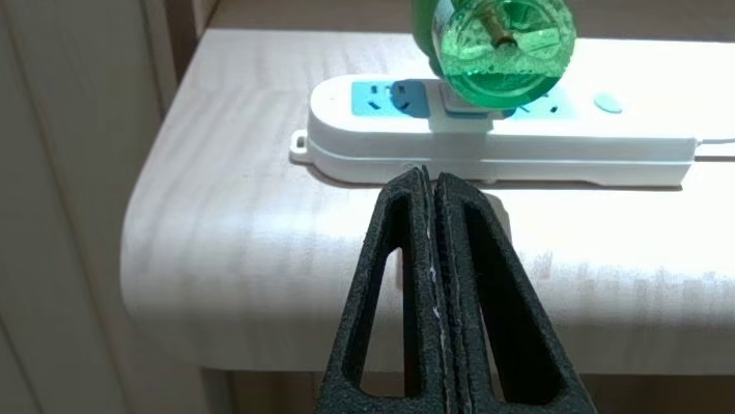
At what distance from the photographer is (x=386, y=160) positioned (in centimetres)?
28.5

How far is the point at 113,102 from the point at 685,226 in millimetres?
526

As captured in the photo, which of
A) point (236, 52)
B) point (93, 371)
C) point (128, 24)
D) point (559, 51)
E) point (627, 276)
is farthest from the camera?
point (93, 371)

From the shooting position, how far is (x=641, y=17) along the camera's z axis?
45.2 cm

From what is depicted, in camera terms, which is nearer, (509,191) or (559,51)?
(559,51)

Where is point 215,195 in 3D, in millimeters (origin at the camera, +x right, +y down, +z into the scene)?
(-64, -4, 286)

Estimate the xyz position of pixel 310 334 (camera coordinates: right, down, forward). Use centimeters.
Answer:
(-2.3, 5.3, 27.9)

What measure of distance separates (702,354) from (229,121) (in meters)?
0.237

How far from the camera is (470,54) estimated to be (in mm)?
217

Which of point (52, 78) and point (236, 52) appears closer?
point (236, 52)

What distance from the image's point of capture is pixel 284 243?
27.4 centimetres

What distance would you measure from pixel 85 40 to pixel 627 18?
1.472 ft

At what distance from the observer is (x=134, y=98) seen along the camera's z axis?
639 millimetres

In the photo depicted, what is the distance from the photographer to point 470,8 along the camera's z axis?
0.690ft

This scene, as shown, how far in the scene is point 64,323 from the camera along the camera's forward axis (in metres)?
0.813

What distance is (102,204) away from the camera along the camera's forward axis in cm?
71.0

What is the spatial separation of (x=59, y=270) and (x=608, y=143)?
0.663 meters

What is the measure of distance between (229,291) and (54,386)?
2.415 ft

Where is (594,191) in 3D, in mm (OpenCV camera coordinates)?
(98, -6, 293)

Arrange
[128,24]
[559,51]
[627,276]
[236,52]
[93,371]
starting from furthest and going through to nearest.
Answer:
1. [93,371]
2. [128,24]
3. [236,52]
4. [627,276]
5. [559,51]

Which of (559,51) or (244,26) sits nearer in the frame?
(559,51)

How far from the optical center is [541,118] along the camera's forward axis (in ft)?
0.940

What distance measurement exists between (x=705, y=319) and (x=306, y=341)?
0.162 meters
